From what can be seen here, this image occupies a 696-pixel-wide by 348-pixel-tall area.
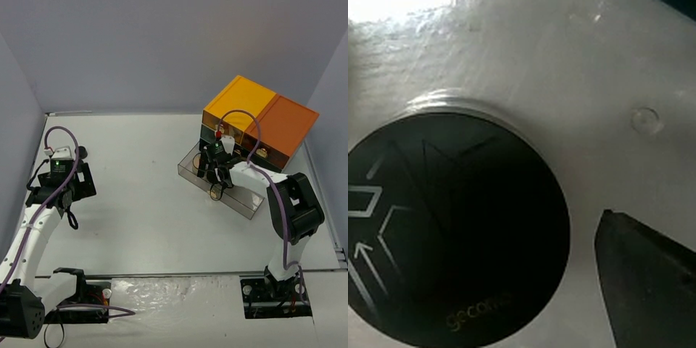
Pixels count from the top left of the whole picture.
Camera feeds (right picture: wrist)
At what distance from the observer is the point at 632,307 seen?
0.129 m

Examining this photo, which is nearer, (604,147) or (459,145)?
(459,145)

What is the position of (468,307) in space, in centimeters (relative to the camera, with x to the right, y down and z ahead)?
(-1.4, 3.3, 15.4)

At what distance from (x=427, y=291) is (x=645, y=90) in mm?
83

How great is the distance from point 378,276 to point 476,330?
0.028 metres

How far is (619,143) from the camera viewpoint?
0.181m

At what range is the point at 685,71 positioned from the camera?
17.8 centimetres

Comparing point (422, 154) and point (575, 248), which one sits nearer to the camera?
point (422, 154)

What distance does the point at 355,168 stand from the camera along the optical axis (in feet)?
0.471

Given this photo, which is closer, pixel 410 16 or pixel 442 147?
pixel 442 147

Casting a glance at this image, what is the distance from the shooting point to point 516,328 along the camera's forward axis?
0.513 ft

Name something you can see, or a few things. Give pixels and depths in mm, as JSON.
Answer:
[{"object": "round matte black jar", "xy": [445, 227], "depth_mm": 148}]

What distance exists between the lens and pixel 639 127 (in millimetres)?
180

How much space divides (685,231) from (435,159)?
3.26 inches

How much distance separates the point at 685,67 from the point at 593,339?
0.085 metres

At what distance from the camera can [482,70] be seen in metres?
0.173

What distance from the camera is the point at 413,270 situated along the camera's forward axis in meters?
0.150

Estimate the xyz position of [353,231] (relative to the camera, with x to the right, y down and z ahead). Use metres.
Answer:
(-0.042, 0.014, 0.147)
